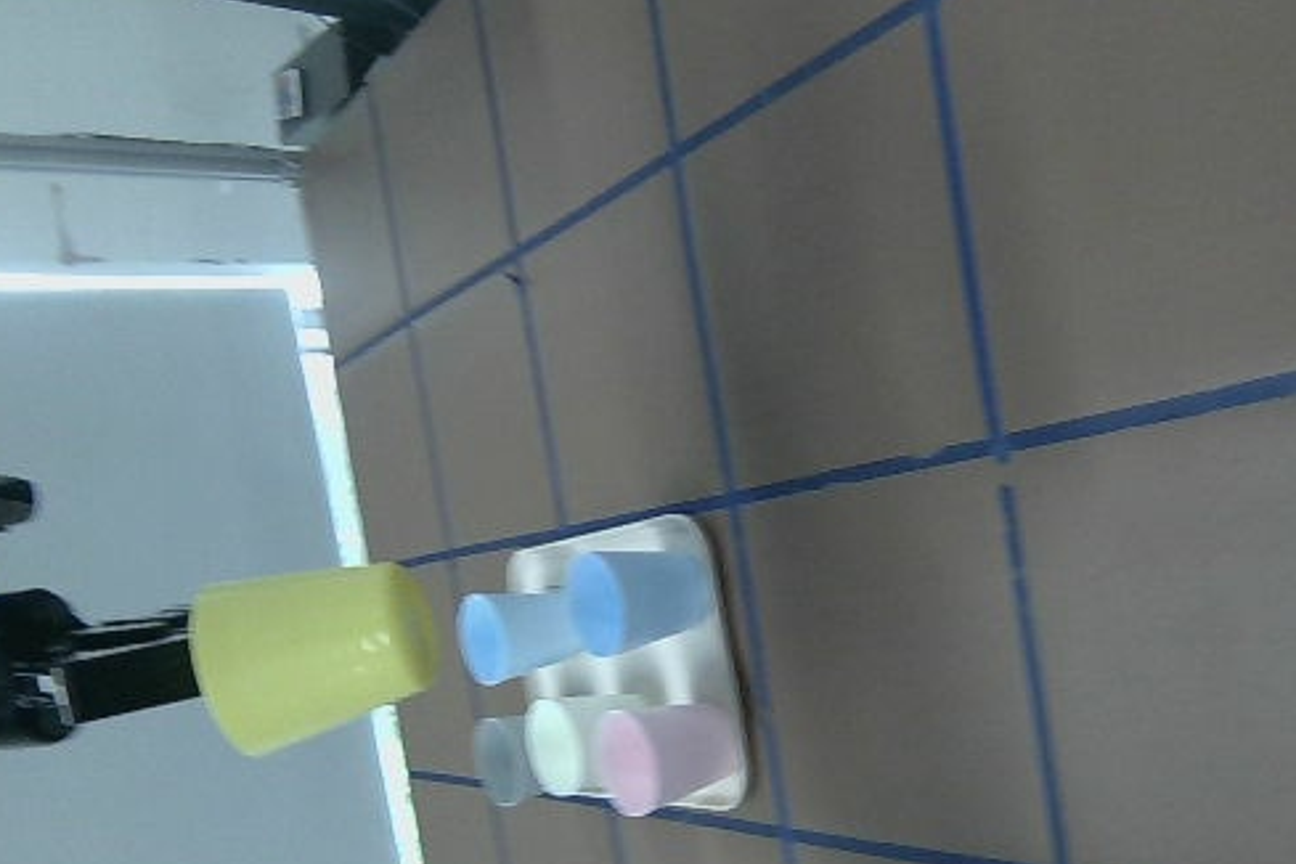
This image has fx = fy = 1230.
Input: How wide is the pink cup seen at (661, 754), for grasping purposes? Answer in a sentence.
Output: The real-world width of the pink cup seen at (661, 754) is close to 65 mm.
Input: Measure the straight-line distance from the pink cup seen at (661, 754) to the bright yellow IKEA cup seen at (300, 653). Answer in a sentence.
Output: The pink cup seen at (661, 754) and the bright yellow IKEA cup seen at (300, 653) are 308 mm apart.
